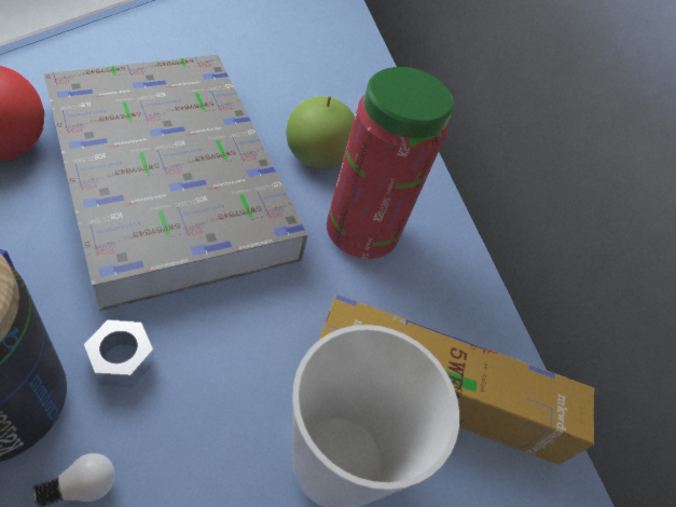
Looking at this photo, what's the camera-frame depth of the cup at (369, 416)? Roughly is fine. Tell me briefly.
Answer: I'd estimate 377 mm.
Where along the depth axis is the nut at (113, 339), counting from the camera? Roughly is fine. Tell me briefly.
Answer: 383 mm, roughly.
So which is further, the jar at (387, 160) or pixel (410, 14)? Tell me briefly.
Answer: Pixel (410, 14), I'd say.
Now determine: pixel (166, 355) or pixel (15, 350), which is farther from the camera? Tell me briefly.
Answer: I think pixel (166, 355).
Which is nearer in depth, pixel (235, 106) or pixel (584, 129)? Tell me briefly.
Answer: That would be pixel (235, 106).
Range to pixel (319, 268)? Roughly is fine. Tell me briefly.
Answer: It's about 465 mm away.
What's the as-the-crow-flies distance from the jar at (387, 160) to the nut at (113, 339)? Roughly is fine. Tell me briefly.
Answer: Roughly 224 mm.
